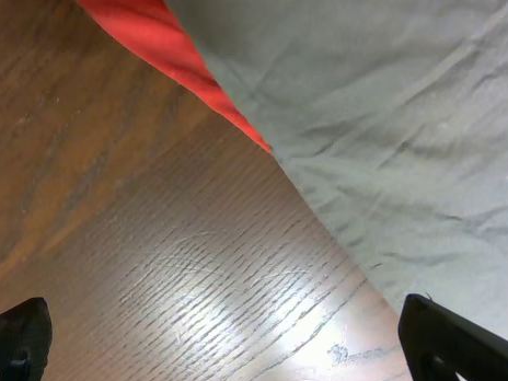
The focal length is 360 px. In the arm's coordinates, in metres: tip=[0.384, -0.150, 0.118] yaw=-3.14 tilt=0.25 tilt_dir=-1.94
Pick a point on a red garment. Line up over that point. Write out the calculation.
Red garment: at (139, 21)
Going straight down, the gripper lands at: (204, 212)
Error right in the picture ≈ -0.034 m
Error up in the picture ≈ 0.106 m
Picture right, in the arm's axes = (cos(yaw), sin(yaw)) = (cos(-3.14), sin(-3.14)) = (-1.000, -0.002)
Picture up, in the arm's axes = (-sin(yaw), cos(yaw)) = (0.002, -1.000)
Move = error right × picture right + error up × picture up = -0.034 × (-1.000, -0.002) + 0.106 × (0.002, -1.000) = (0.034, -0.106) m
New position = tip + move = (0.384, -0.150) + (0.034, -0.106) = (0.418, -0.256) m
Length of the move = √(0.034² + (-0.106)²) = 0.111 m
Lined up already (within 0.02 m)? 0.111 ≥ 0.02, so no
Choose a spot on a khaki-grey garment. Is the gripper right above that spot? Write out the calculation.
Khaki-grey garment: at (404, 96)
Going straight down, the gripper lands at: (204, 212)
Error right in the picture ≈ 0.108 m
Error up in the picture ≈ 0.070 m
Picture right, in the arm's axes = (cos(yaw), sin(yaw)) = (cos(-3.14), sin(-3.14)) = (-1.000, -0.002)
Picture up, in the arm's axes = (-sin(yaw), cos(yaw)) = (0.002, -1.000)
Move = error right × picture right + error up × picture up = 0.108 × (-1.000, -0.002) + 0.070 × (0.002, -1.000) = (-0.108, -0.070) m
New position = tip + move = (0.384, -0.150) + (-0.108, -0.070) = (0.276, -0.220) m
Length of the move = √((-0.108)² + (-0.070)²) = 0.129 m
Lined up (within 0.02 m)? 0.129 ≥ 0.02, so no
